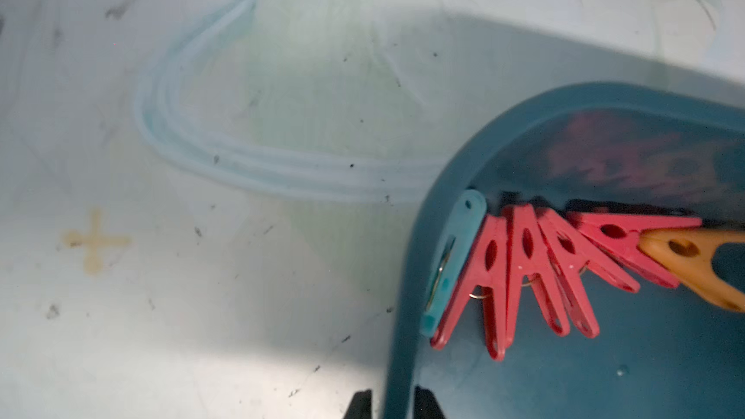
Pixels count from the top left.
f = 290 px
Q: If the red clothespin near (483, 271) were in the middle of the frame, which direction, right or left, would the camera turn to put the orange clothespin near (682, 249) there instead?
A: Right
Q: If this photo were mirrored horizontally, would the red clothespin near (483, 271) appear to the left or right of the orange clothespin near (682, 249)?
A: Right
